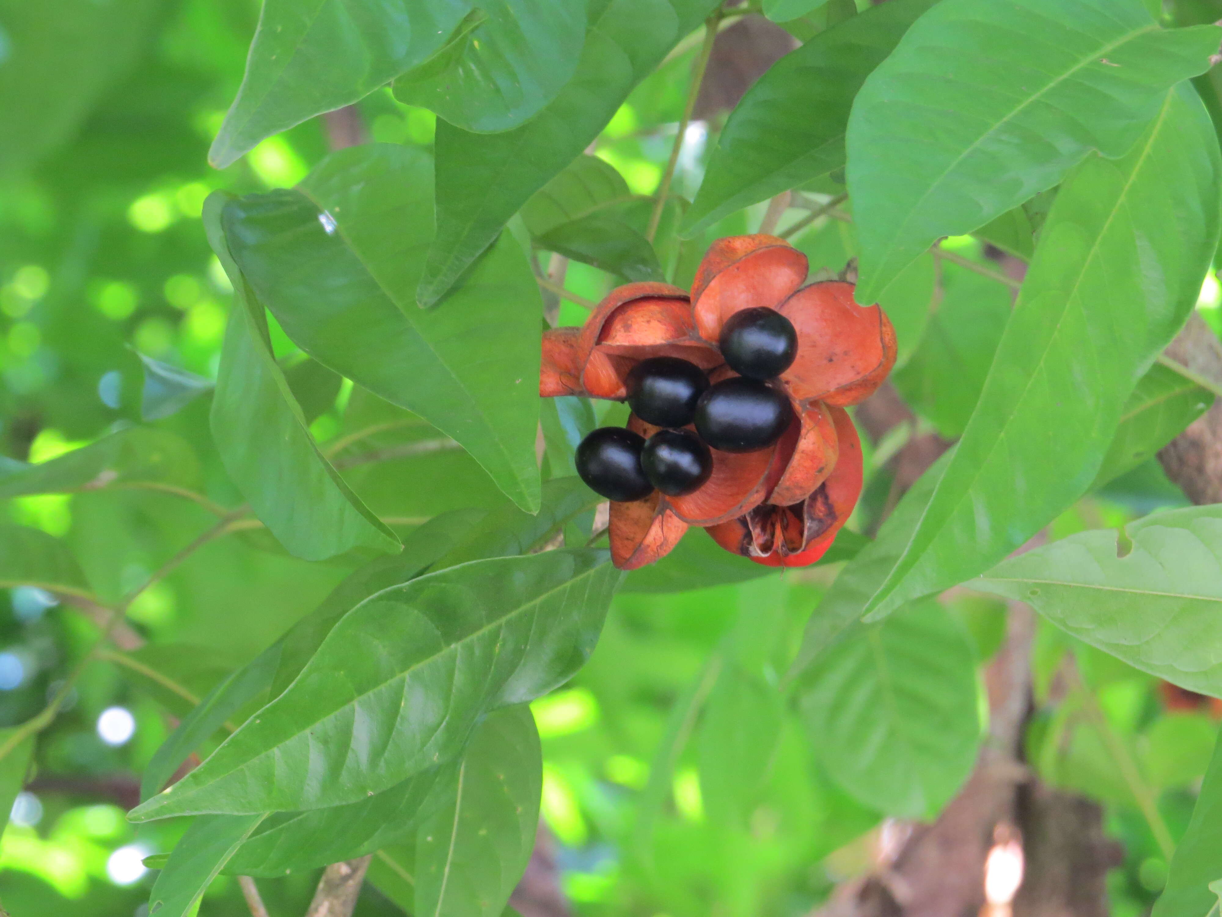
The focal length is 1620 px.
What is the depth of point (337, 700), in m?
0.279
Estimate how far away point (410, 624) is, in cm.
28.8
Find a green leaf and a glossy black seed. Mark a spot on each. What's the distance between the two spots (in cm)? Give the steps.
Green leaf: at (399, 664), depth: about 28.7 cm
Glossy black seed: at (742, 415), depth: about 30.0 cm
Difference across the image: about 7.6 cm
Depth difference = 30.0 - 28.7 = 1.3 cm
Total distance = sqrt(difference across the image^2 + depth difference^2) = sqrt(7.6^2 + 1.3^2) = 7.7 cm
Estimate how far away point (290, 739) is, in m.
0.272
